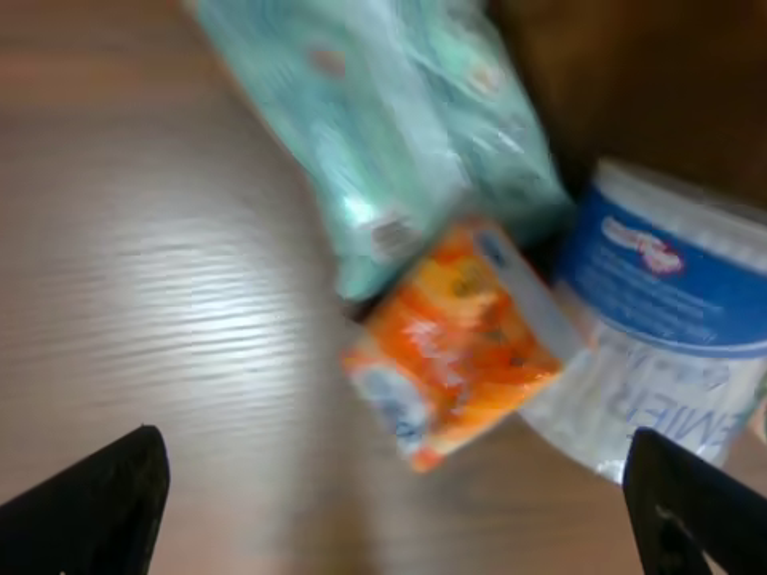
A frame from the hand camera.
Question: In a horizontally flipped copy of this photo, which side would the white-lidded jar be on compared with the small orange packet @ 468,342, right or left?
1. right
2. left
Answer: 2. left

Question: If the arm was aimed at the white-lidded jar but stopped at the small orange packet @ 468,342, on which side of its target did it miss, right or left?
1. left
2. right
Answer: 1. left

